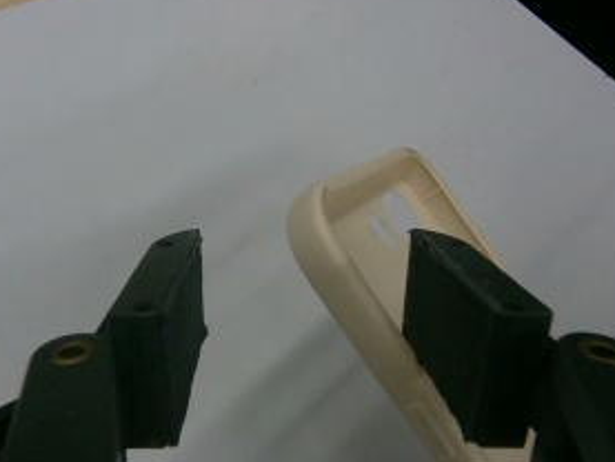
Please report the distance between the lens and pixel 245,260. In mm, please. approx. 236mm
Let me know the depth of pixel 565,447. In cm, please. approx. 6.7cm
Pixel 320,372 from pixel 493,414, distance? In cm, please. approx. 15.3cm
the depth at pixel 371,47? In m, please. approx. 0.330m
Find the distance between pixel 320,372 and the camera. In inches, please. approx. 8.8in
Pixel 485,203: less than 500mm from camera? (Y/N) Y
